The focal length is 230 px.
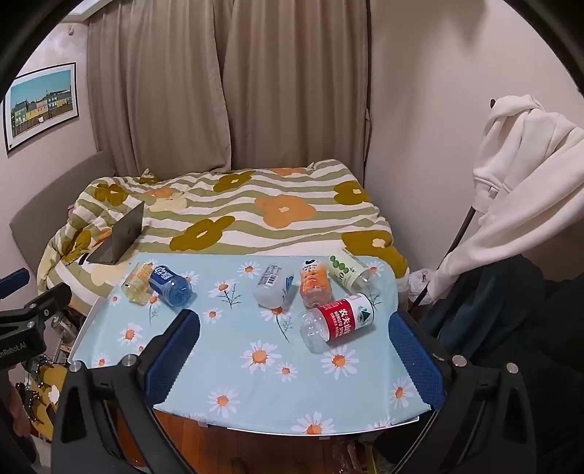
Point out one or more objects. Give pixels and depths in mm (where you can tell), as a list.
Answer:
- orange cup (314, 286): 396 mm
- white hoodie (526, 175)
- laptop (120, 237): 788 mm
- red-label cup (338, 323): 339 mm

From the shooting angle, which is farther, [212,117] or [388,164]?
[212,117]

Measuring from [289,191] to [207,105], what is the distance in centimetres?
87.7

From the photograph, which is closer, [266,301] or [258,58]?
[266,301]

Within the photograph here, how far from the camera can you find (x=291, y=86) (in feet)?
4.063

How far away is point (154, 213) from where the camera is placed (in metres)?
1.062

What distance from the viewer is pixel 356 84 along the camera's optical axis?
3.905ft

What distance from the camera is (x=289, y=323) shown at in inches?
15.78

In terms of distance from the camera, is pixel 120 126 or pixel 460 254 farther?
pixel 120 126

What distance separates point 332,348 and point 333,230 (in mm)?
591

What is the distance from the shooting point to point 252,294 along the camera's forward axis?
0.455m

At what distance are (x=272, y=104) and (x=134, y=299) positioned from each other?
1.457 metres

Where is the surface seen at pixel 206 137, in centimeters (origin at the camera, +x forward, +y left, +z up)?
(137.5, 61.6, 79.2)

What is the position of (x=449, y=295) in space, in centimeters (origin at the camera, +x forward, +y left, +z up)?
(28.1, -24.4, -7.3)

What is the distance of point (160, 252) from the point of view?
0.848m

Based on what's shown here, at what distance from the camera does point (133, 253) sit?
85.3 cm

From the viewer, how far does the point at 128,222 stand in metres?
0.828

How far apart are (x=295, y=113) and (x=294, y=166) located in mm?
420
